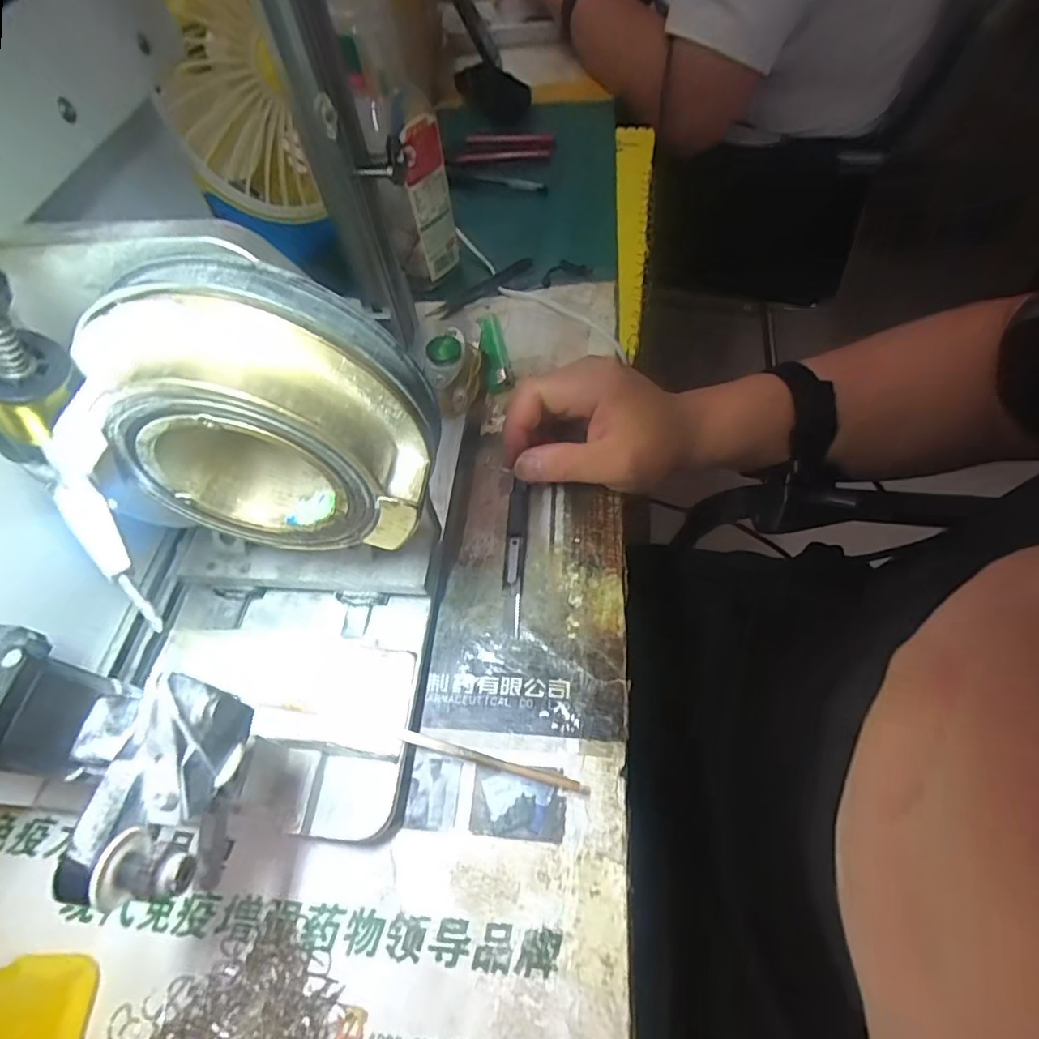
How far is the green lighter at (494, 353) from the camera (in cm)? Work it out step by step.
Edges: (488, 313), (502, 392)
Real size across the view ≈ 6.2 cm
Size in pixels = sqrt((502 - 488)^2 + (392 - 313)^2) = 80 px
Focal length ≈ 540 px
Distance from the camera = focal length * real size / size in pixels = 540 * 6.2 / 80 = 41.9 cm
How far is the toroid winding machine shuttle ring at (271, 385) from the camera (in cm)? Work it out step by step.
Edges: (56, 428), (440, 428)
Real size across the view ≈ 13.5 cm
Size in pixels = 440 - 56 = 384 px
Distance from the camera = focal length * real size / size in pixels = 540 * 13.5 / 384 = 19.0 cm
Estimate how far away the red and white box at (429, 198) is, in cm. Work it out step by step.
Edges: (423, 112), (437, 282)
Real size across the view ≈ 13.6 cm
Size in pixels = sqrt((437 - 423)^2 + (282 - 112)^2) = 171 px
Distance from the camera = focal length * real size / size in pixels = 540 * 13.6 / 171 = 42.9 cm
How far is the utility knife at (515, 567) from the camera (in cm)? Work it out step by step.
Edges: (525, 484), (513, 636)
Real size across the view ≈ 9.3 cm
Size in pixels = sqrt((525 - 513)^2 + (636 - 484)^2) = 152 px
Distance from the camera = focal length * real size / size in pixels = 540 * 9.3 / 152 = 33.0 cm
